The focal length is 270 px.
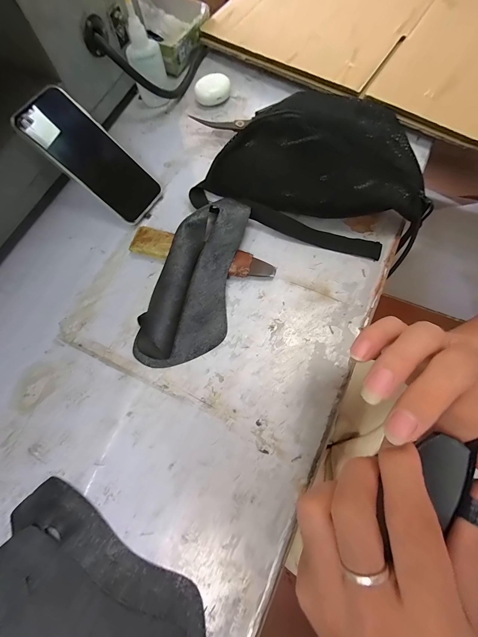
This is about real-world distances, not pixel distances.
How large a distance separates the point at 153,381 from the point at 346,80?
498 mm

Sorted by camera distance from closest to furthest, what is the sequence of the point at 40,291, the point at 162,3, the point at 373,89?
the point at 40,291
the point at 373,89
the point at 162,3

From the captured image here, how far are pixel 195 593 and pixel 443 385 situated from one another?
0.293 metres

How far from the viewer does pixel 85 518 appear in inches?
10.93

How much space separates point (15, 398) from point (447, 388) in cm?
40.9

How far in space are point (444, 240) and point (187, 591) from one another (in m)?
0.953

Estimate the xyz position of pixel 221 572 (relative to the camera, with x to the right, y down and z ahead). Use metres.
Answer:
(-0.016, 0.246, 0.266)

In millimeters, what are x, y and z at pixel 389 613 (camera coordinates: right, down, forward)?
(68, 134, 125)

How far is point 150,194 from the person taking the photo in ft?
1.255

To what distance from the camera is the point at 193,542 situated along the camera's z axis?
27.2 centimetres

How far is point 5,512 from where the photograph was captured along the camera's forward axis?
0.281 m

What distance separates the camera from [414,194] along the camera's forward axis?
31.7 centimetres

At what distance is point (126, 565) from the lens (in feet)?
0.875

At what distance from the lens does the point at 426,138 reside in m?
0.401

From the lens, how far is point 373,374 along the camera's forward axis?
160mm

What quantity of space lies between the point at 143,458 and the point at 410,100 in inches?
23.17

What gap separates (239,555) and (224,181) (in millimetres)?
438

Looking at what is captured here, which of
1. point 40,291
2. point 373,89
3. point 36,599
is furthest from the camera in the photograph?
point 373,89

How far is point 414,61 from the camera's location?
42.4cm

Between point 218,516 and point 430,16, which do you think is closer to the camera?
point 218,516

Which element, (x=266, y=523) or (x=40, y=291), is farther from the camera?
(x=40, y=291)

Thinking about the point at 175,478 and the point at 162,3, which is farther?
the point at 162,3

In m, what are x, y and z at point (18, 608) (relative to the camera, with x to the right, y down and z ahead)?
(-0.206, 0.271, 0.256)
